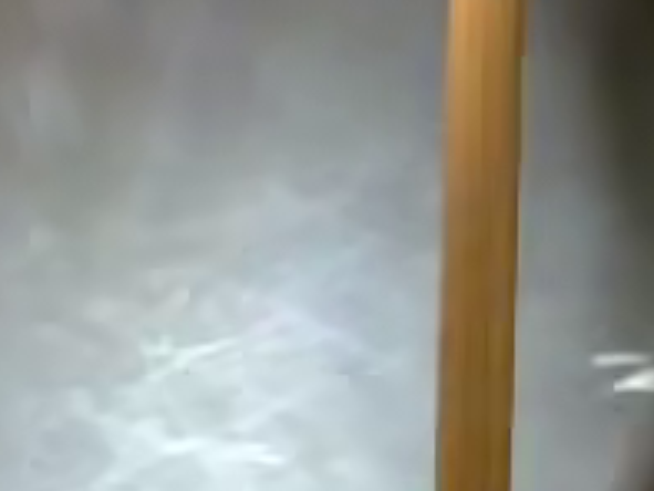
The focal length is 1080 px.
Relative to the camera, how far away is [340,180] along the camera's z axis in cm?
15.4

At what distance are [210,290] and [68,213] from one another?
2.3 centimetres

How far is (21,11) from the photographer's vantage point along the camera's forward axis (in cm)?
15.6

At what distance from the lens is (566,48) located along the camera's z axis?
0.143m

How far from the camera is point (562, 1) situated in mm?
141

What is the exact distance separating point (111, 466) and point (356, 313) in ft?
0.159

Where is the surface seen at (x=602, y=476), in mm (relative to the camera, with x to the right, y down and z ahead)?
(42, 35, 158)

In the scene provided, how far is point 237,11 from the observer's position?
0.150 meters

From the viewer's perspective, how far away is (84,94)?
15.7cm

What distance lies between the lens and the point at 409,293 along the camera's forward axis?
0.513 feet

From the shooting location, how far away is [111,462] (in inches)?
6.83

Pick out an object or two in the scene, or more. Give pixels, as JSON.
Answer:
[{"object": "wooden chopstick", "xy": [483, 170]}]

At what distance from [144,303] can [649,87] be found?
0.260 feet

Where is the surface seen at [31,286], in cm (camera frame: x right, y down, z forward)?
(-4.4, 0.7, 16.7)

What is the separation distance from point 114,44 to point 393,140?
0.133ft
